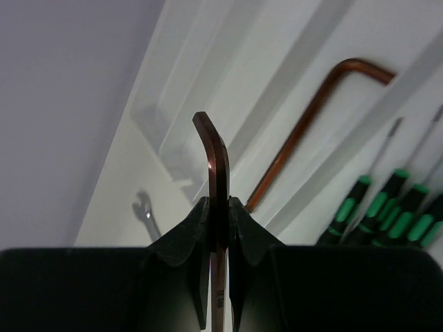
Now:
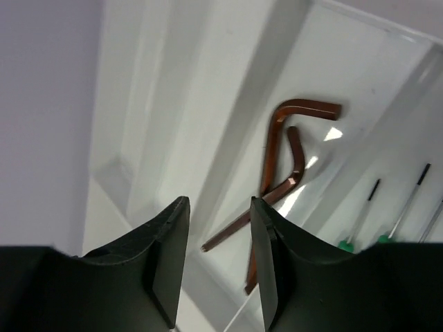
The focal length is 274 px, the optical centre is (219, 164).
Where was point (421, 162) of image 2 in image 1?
[441, 102]
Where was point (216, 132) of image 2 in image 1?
[258, 80]
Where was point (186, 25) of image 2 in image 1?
out of view
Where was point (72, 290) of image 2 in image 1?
on the gripper
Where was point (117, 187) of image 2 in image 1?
[150, 130]
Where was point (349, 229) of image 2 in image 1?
[368, 163]
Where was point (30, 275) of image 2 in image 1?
on the gripper
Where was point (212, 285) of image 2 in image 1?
hidden
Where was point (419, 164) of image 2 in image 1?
[439, 103]
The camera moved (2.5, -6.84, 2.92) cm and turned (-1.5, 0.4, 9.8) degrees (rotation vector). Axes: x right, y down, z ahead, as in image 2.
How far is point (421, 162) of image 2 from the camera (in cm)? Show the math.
In image 1: (441, 102)
Lens distortion: small
With the camera's turn undone = (441, 102) rotated by (1.5, -0.4, -9.8) degrees = (425, 58)
Disparity in y = 58 - 162 = -104 px
Pixels from centre = 58 - 164 = -106 px
Depth = (focal length * move down - pixels from centre * move ahead) / disparity = (274 * (-6.84) - (-106) * 2.92) / (-104) = (-1874.16 - (-309.52)) / (-104) = -1564.64 / (-104) = 15.0 cm
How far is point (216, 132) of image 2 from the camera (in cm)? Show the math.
In image 1: (258, 80)
Lens distortion: small
With the camera's turn undone = (258, 80) rotated by (1.5, -0.4, -9.8) degrees = (241, 67)
Disparity in y = 67 - 132 = -65 px
Pixels from centre = 67 - 164 = -97 px
Depth = (focal length * move down - pixels from centre * move ahead) / disparity = (274 * (-6.84) - (-97) * 2.92) / (-65) = (-1874.16 - (-283.24)) / (-65) = -1590.92 / (-65) = 24.5 cm
